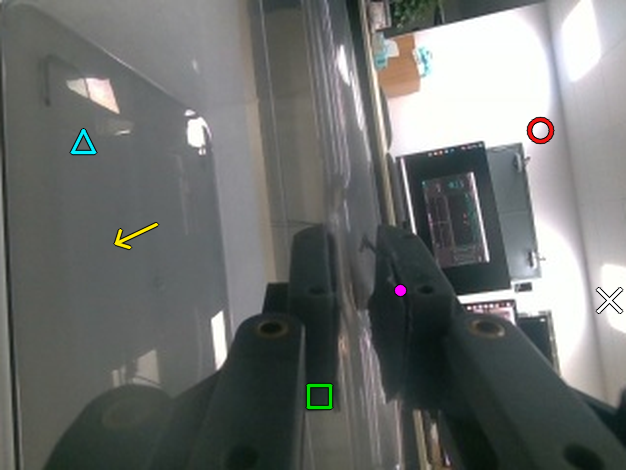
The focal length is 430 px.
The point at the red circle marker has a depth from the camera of 3748 mm.
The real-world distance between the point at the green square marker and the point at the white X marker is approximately 4243 mm.
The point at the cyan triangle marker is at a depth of 183 mm.
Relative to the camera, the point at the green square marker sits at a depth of 83 mm.
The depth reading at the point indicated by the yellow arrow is 195 mm.
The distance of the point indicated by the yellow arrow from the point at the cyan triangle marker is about 47 mm.
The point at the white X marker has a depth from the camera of 3500 mm.
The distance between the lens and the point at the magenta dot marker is 80 mm.
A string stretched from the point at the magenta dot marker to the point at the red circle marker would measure 4287 mm.
